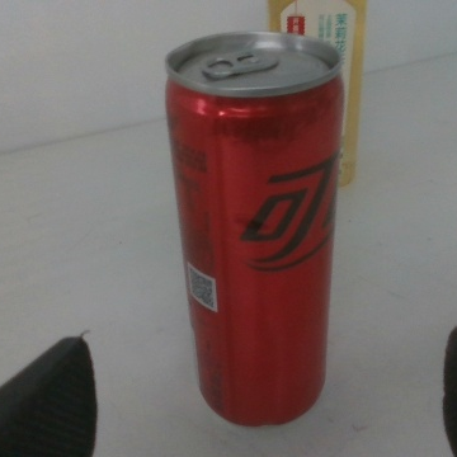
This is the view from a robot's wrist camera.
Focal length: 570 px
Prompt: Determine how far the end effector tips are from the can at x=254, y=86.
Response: Estimated at 0.077 metres.

